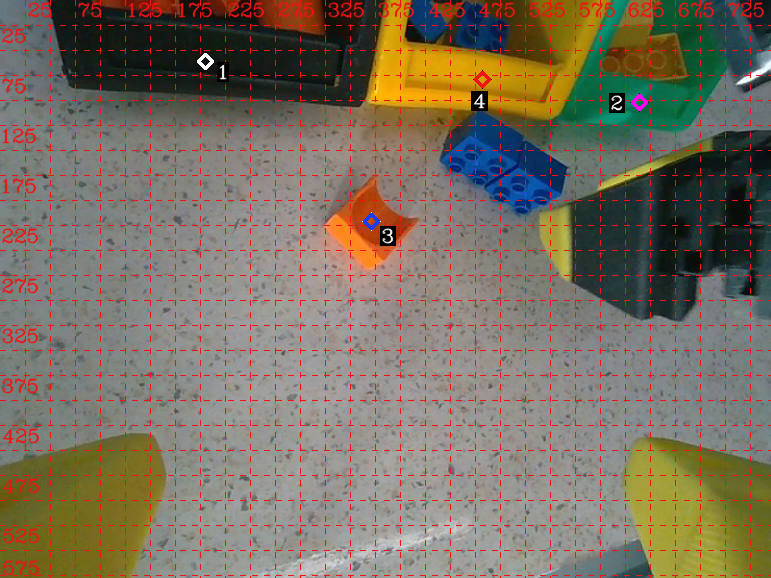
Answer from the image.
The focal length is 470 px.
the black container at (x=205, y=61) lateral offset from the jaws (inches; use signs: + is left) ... 3.0
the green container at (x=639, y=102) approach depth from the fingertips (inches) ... 9.6
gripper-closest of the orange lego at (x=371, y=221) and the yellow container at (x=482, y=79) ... orange lego
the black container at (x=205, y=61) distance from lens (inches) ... 7.3
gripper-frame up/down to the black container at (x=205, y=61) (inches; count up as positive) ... 2.7
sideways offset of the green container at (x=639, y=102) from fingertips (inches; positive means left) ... -6.0
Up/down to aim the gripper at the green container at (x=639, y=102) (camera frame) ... up
